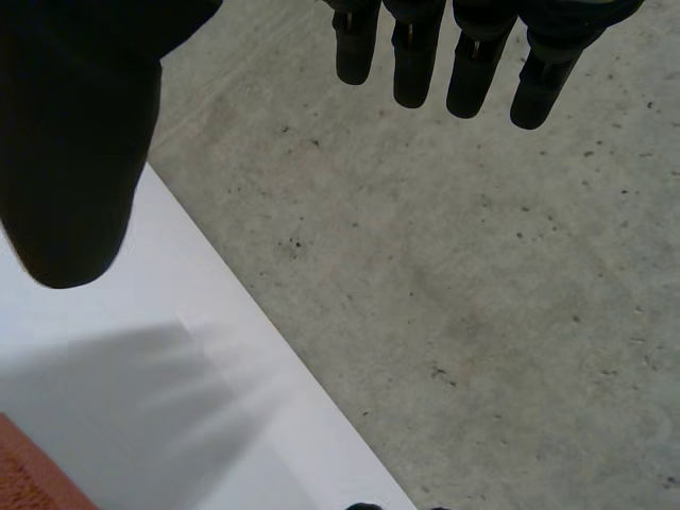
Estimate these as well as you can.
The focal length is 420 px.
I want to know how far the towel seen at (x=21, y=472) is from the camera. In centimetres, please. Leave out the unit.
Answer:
13.3
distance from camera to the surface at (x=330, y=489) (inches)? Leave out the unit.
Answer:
11.8
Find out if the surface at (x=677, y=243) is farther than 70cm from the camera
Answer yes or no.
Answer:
no
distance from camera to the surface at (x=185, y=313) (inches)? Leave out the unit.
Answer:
12.0
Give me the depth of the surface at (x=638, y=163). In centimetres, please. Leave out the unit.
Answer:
41.6
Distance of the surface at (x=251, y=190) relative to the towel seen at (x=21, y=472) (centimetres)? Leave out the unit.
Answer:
37.7
